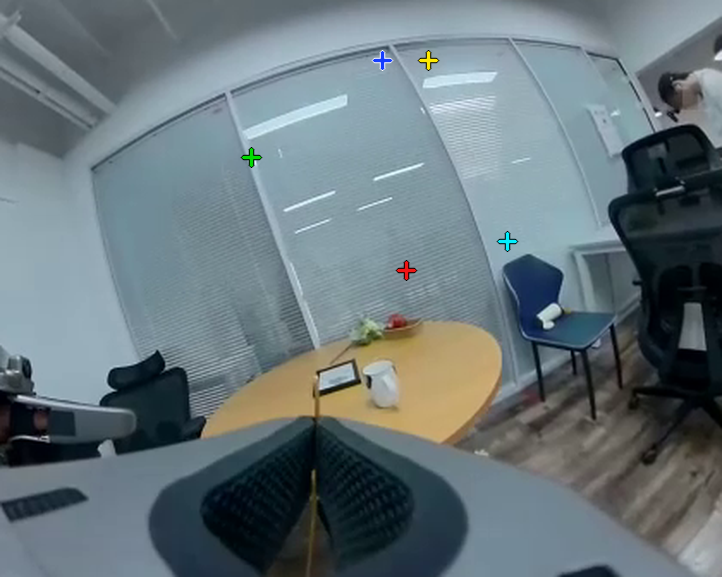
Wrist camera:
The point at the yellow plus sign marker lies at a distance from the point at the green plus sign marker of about 1.33 meters.
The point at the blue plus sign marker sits 1.37 meters from the camera.
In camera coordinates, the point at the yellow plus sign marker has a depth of 1.41 meters.
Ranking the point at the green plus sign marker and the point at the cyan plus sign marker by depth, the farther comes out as the point at the cyan plus sign marker.
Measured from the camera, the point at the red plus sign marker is 1.41 meters away.
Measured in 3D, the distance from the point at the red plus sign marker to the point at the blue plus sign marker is 1.35 meters.
